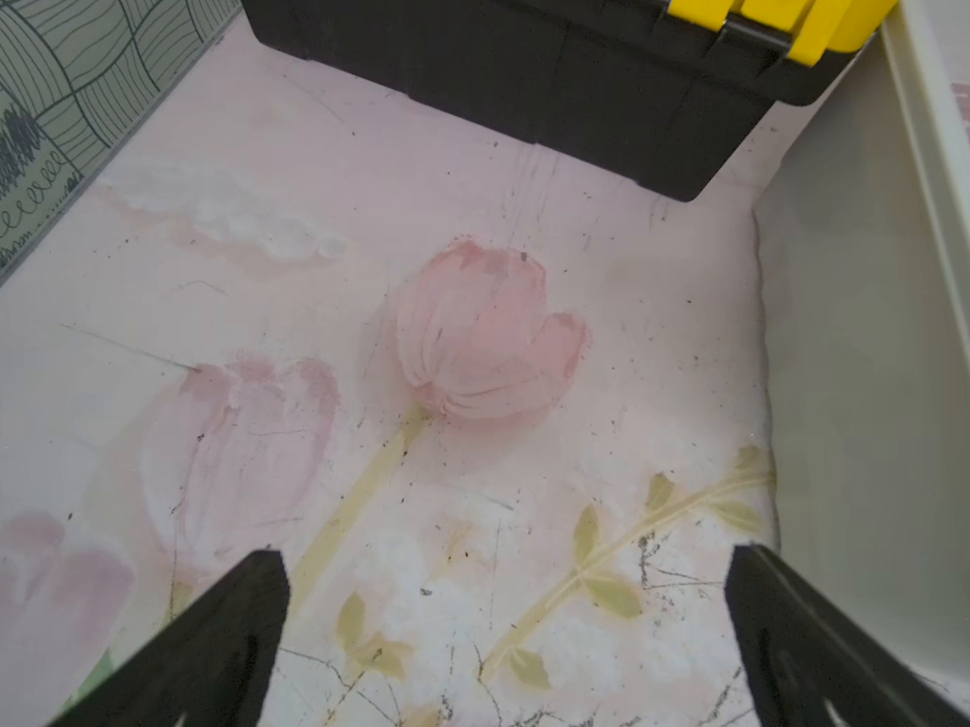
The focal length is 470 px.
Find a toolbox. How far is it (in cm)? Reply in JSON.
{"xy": [611, 30], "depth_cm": 22.6}
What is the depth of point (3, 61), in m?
0.262
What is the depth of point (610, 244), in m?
0.308
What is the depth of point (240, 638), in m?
0.081
